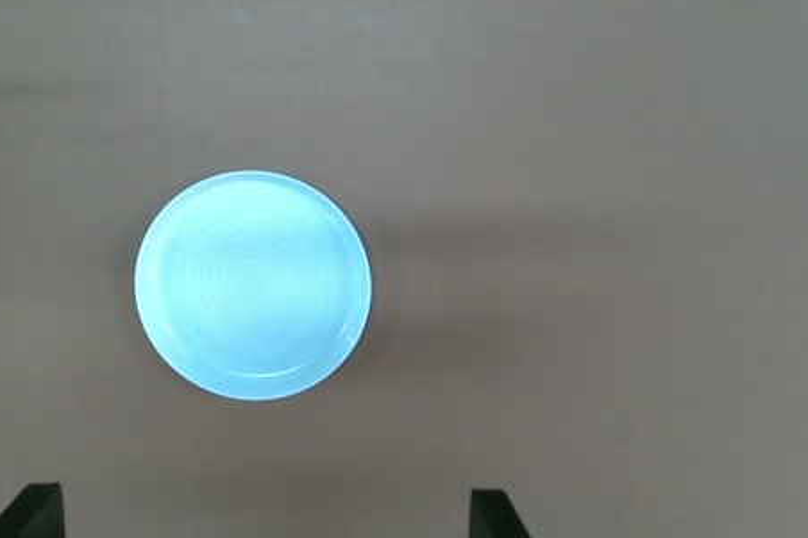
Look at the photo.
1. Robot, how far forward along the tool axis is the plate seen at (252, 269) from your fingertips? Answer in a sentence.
The plate is 39.0 centimetres ahead.
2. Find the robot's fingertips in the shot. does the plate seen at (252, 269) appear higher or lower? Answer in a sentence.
The plate seen at (252, 269) is higher in the shot.
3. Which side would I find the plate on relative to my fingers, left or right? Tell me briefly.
My answer: left.
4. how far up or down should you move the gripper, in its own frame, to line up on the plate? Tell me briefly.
Estimate: 0.3 centimetres up.
